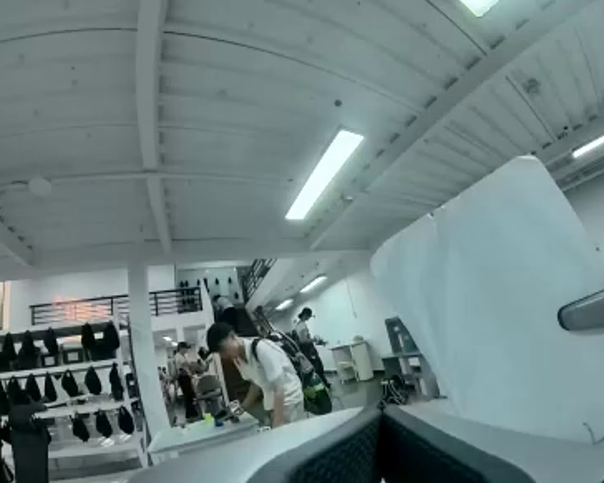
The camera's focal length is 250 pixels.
[INFO] the sheet at (x=503, y=301) depth (from camera): 0.18 m
